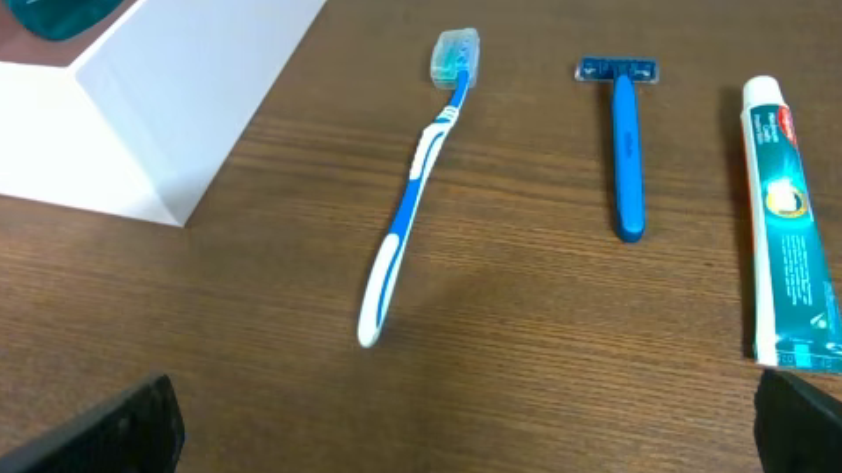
Could you work out how far sideways the hand needs to shift to line up with the blue razor at column 624, row 71? Tell me briefly. Should be 0.091 metres to the right.
Could you work out how far sideways the hand needs to shift to line up with the teal Colgate toothpaste tube at column 800, row 331? Tell me briefly. Should be 0.127 metres to the right.
To aim at the toothbrush at column 456, row 44, must I shift up or down in what my camera sees? Answer in a sentence. Head up to aim at the toothbrush at column 456, row 44.
